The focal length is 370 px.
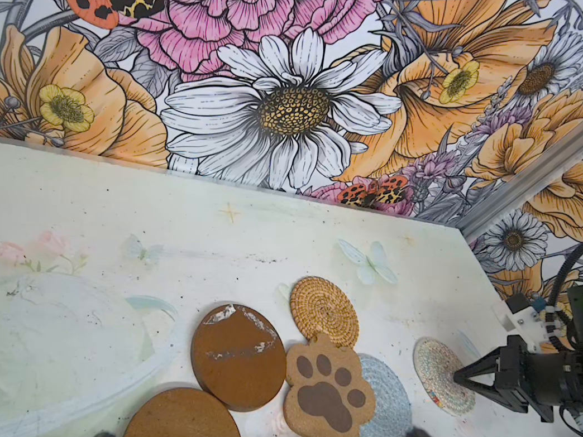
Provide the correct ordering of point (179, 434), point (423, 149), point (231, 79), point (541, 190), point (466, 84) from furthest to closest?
point (541, 190) > point (423, 149) > point (466, 84) > point (231, 79) > point (179, 434)

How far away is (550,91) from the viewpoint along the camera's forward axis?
2.186 feet

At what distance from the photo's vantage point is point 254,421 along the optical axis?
1.217 feet

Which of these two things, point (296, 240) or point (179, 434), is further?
point (296, 240)

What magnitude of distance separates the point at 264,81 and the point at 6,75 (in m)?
0.29

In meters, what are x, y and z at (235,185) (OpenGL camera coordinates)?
(-0.091, 0.049, -0.602)

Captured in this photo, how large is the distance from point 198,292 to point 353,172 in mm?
363

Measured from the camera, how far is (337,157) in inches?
24.97

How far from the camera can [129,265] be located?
1.327 feet

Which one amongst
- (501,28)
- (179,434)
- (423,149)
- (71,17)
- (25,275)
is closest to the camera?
(179,434)

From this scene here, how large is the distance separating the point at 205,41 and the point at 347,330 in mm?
382

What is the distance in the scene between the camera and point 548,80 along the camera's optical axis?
25.33 inches

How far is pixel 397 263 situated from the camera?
676mm

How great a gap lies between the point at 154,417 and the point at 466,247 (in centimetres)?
73.8

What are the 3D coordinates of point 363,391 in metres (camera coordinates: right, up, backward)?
(0.087, -0.199, -0.455)

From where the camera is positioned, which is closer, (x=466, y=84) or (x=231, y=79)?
(x=231, y=79)

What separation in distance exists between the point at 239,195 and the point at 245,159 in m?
0.05

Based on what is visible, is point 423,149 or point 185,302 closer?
point 185,302

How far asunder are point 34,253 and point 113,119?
18.7 centimetres

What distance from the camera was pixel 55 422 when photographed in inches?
11.14

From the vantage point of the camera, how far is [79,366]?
0.32 m

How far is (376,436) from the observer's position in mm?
435

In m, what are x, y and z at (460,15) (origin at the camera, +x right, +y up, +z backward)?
(0.211, 0.237, -0.506)
